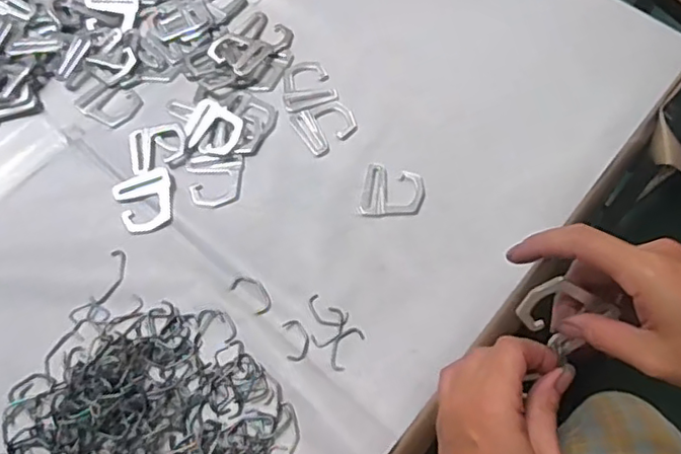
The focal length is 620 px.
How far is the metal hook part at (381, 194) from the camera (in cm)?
52.7
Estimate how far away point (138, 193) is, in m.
0.518
